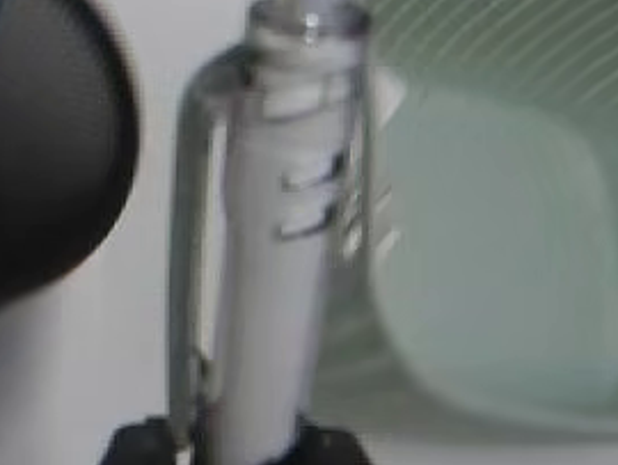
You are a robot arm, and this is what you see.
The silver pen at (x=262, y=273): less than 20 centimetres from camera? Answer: yep
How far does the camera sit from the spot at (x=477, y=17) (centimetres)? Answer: The spot at (x=477, y=17) sits 41.3 centimetres from the camera.
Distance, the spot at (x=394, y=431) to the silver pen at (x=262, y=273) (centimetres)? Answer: The distance from the spot at (x=394, y=431) to the silver pen at (x=262, y=273) is 27.5 centimetres.
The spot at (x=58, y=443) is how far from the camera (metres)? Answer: The camera sees the spot at (x=58, y=443) at a depth of 0.318 metres.
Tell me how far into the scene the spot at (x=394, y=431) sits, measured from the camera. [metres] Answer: The camera sees the spot at (x=394, y=431) at a depth of 0.367 metres.
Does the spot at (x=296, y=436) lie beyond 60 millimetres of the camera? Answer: yep
